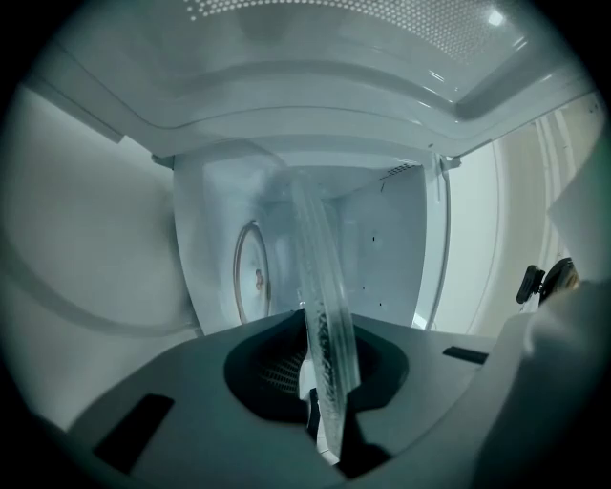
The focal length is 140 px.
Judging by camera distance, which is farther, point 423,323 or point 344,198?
point 344,198

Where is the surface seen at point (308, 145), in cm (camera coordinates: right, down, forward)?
(0.1, -6.6, 8.7)

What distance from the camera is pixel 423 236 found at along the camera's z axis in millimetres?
110

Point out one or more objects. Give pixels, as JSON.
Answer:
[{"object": "clear round glass turntable plate", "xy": [320, 296]}]

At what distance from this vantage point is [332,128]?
0.239ft

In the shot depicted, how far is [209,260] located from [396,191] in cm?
19.0

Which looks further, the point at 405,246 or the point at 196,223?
the point at 405,246

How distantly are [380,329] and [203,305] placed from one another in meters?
0.131

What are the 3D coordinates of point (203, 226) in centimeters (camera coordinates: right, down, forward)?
(-7.5, -1.2, 9.3)

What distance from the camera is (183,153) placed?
0.235 feet

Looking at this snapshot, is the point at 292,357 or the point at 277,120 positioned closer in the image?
the point at 277,120

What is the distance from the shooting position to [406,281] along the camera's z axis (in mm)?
140

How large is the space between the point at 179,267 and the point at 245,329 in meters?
0.095

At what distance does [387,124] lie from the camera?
0.066 m

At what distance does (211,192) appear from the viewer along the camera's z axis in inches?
3.88

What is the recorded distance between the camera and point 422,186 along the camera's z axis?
0.102 meters

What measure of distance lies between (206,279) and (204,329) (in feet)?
0.167

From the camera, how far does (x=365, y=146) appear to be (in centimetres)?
8.8
